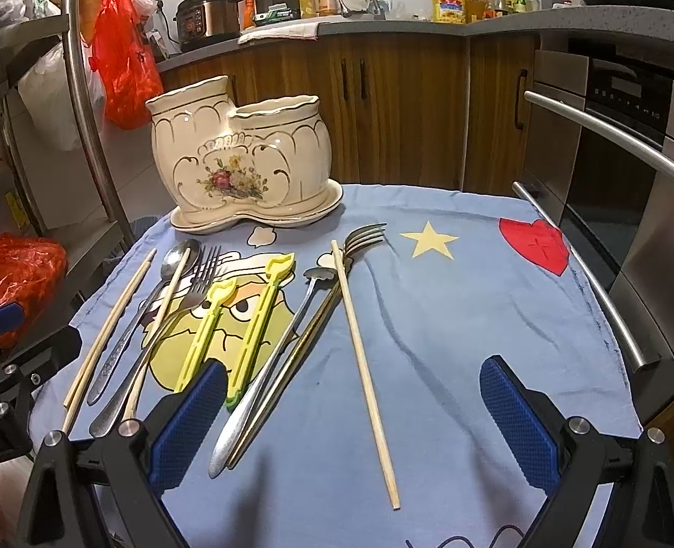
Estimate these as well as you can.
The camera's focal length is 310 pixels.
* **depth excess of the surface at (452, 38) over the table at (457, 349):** 0.619 meters
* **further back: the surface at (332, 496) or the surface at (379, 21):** the surface at (379, 21)
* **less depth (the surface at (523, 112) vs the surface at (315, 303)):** the surface at (315, 303)
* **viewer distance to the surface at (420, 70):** 0.892 meters
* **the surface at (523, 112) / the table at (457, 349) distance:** 0.669 meters
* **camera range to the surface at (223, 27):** 0.923 meters
